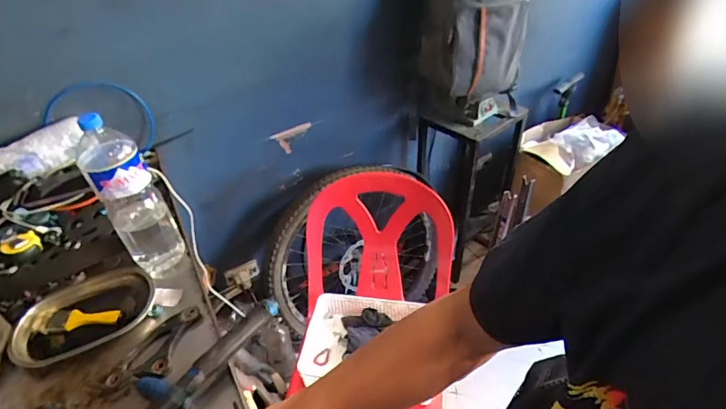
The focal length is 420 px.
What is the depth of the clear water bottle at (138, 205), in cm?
74.8
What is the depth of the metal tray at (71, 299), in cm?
72.5
